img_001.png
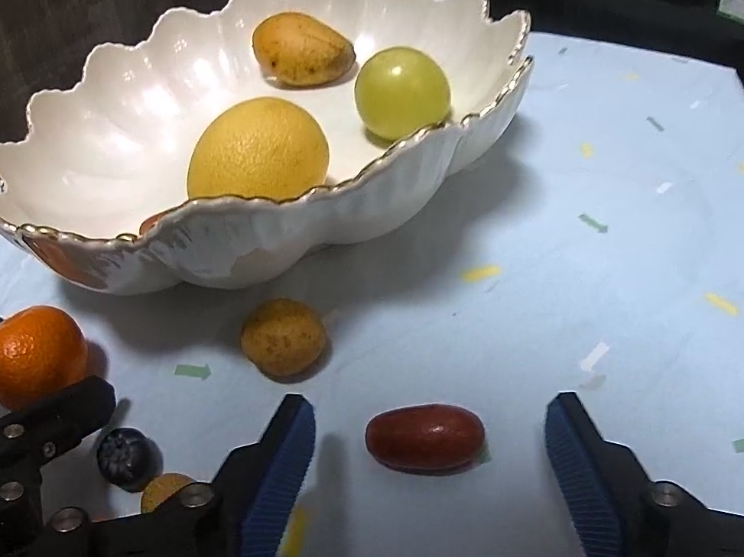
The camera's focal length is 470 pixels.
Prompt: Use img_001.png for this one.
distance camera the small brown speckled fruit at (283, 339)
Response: 14.0 centimeters

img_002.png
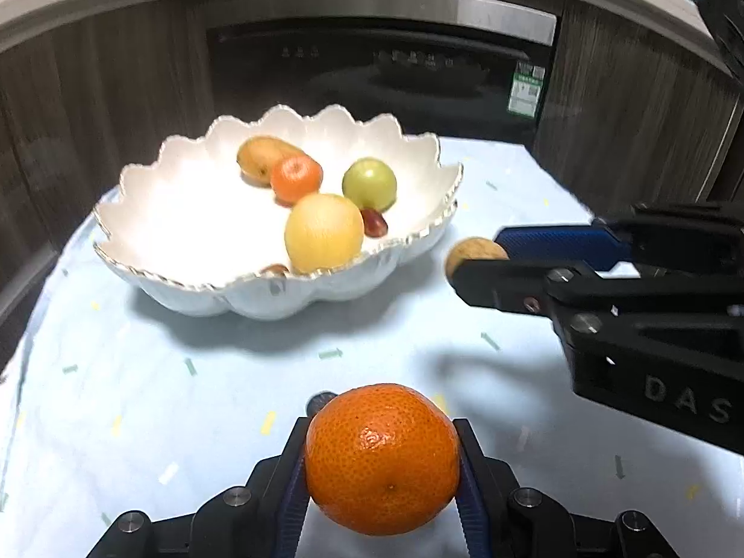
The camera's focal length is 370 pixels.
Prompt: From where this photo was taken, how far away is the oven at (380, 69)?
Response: 46.5 centimeters

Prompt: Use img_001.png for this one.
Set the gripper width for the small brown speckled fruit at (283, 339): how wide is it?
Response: 2.6 centimeters

